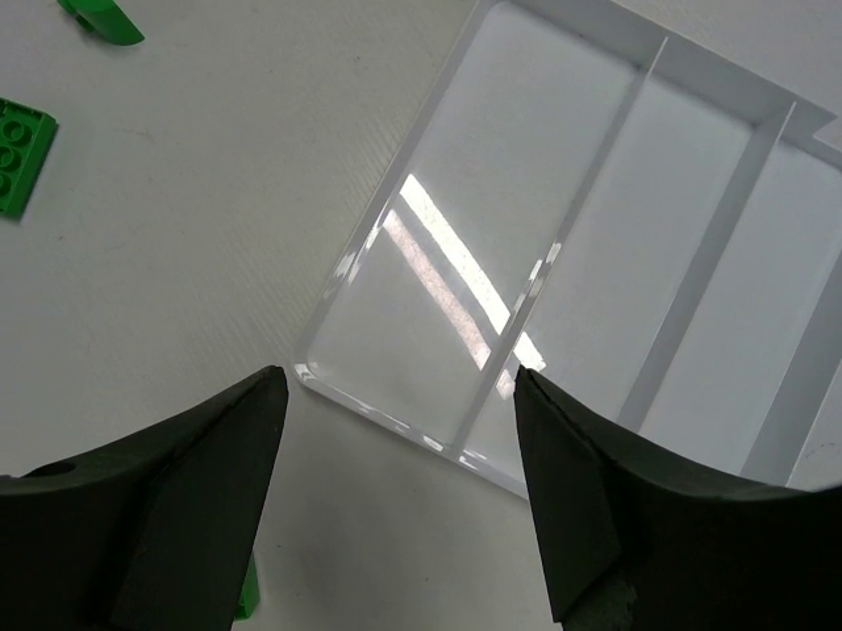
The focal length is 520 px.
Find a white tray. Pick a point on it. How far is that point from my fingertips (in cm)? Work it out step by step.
Where the fingertips would meet: at (399, 380), depth ≈ 14.9 cm
White tray: at (607, 207), depth ≈ 30.9 cm
Forward = object depth - fingertip depth = 30.9 - 14.9 = 16.0 cm
Right of the fingertips ≈ 11.8 cm
Down from the fingertips ≈ -8.7 cm
Total distance = √(forward² + right² + down²) = √(16.0² + 11.8² + (-8.7)²) = 21.7 cm
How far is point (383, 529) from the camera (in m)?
0.295
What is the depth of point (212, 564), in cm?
9.8
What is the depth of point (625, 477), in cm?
7.4
